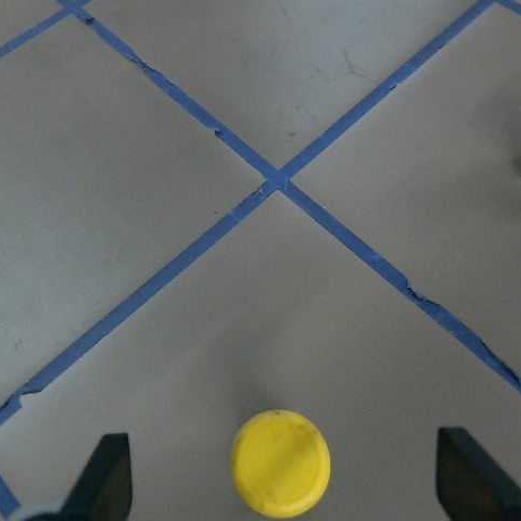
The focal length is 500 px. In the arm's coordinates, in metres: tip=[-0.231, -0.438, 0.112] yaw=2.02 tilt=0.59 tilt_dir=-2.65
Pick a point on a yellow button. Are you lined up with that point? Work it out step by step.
Yellow button: at (280, 456)
Spot straight below the gripper: (278, 456)
Offset right in the picture ≈ 0.001 m
Offset up in the picture ≈ 0.000 m
Picture right, in the arm's axes = (cos(yaw), sin(yaw)) = (cos(2.02), sin(2.02)) = (-0.434, 0.901)
Picture up, in the arm's axes = (-sin(yaw), cos(yaw)) = (-0.901, -0.434)
Move = offset right × picture right + offset up × picture up = 0.001 × (-0.434, 0.901) + 0.000 × (-0.901, -0.434) = (0.000, 0.001) m
New position = tip + move = (-0.231, -0.438) + (0.000, 0.001) = (-0.231, -0.437) m
Length of the move = √(0.000² + 0.001²) = 0.001 m
Lined up (within 0.02 m)? 0.001 < 0.02, so yes
